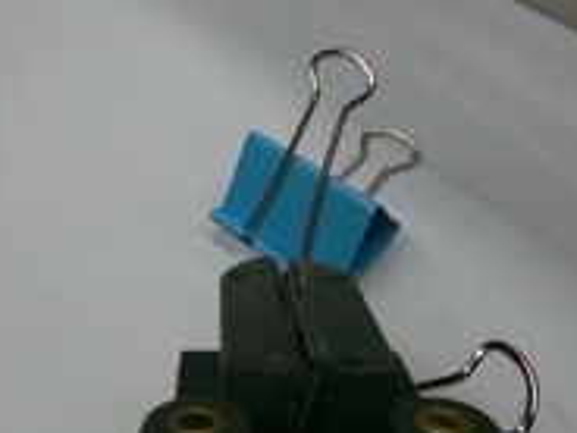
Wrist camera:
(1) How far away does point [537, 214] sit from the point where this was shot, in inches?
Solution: 7.0 inches
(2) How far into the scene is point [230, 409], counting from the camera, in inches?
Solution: 2.9 inches
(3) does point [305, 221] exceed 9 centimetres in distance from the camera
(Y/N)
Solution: Y
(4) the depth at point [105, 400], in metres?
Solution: 0.161 metres
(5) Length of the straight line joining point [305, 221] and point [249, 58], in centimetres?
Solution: 8.1 centimetres
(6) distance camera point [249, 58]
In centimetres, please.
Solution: 22.8 centimetres
